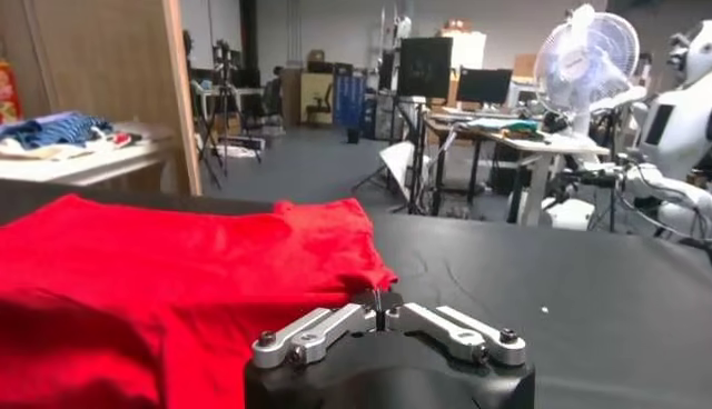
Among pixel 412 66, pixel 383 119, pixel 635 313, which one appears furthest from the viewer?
pixel 383 119

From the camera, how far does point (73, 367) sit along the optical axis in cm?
24.5

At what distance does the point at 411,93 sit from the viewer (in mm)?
2121

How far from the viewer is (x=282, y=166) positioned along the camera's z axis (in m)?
4.307

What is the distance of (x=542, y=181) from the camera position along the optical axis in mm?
1529

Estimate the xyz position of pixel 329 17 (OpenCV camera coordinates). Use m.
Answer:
(-0.557, -3.834, 7.215)

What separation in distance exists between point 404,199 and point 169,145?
7.679ft

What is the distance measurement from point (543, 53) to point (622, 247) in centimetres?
116.0

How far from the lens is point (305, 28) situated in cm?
722.3

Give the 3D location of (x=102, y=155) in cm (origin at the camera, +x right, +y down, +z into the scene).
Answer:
(-66.1, -14.4, 93.9)

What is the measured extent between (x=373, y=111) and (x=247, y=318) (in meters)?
6.451

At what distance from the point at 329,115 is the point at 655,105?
258.03 inches

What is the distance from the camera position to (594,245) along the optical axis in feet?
1.703

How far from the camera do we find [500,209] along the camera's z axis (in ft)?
10.219

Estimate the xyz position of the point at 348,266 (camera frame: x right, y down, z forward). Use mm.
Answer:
(-10, 58, 379)

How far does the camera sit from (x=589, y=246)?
51.8 centimetres

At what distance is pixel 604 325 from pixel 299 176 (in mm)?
3701

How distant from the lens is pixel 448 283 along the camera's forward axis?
406 mm

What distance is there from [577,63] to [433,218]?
1104mm

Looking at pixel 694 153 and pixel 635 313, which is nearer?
pixel 635 313

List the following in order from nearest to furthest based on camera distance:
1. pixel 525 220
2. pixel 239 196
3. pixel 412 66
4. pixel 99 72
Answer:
pixel 99 72 < pixel 525 220 < pixel 412 66 < pixel 239 196

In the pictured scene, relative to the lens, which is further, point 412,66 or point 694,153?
point 412,66

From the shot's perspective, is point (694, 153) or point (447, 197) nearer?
point (694, 153)
